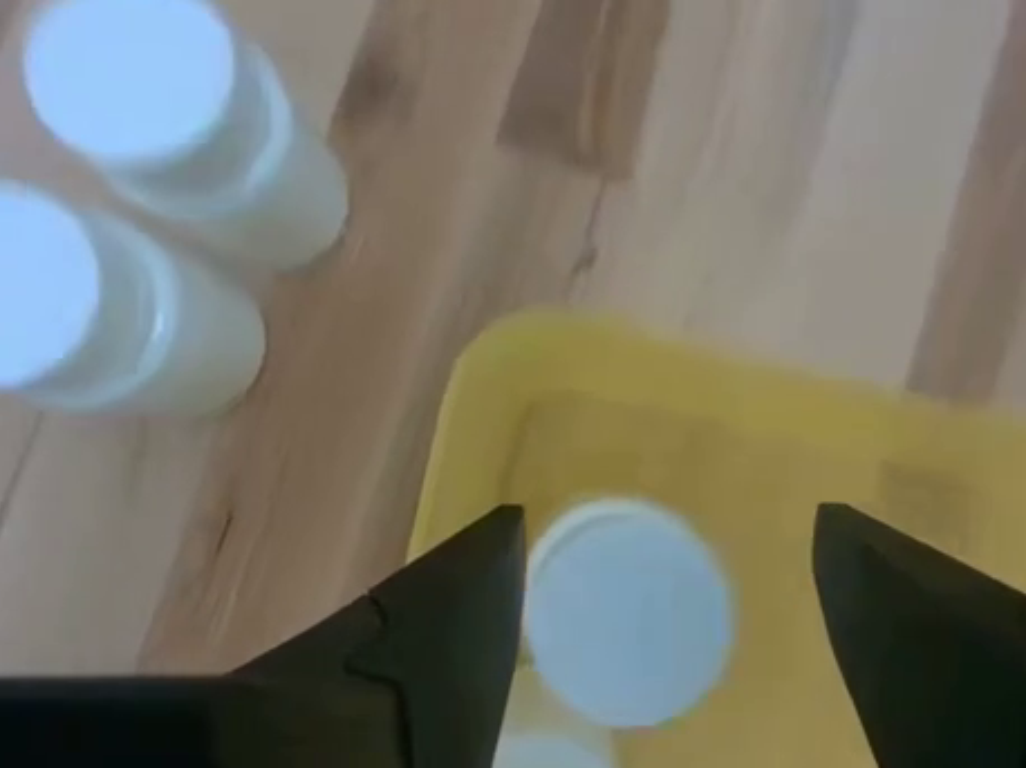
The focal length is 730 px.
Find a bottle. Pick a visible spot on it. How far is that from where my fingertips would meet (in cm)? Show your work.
Where the fingertips would meet: pixel (675, 531), depth ~ 10.9 cm
Bottle: pixel (155, 90), depth ~ 12.6 cm
Ahead = object depth - fingertip depth = 12.6 - 10.9 = 1.7 cm
Right of the fingertips ~ -8.9 cm
Down from the fingertips ~ -7.4 cm
Straight-line distance = sqrt(ahead**2 + right**2 + down**2) = sqrt(1.7**2 + (-8.9)**2 + (-7.4)**2) = 11.7 cm
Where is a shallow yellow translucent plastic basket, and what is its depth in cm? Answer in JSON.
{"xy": [592, 410], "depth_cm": 20.1}
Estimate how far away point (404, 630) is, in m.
0.067
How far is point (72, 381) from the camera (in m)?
0.131
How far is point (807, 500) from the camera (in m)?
0.204
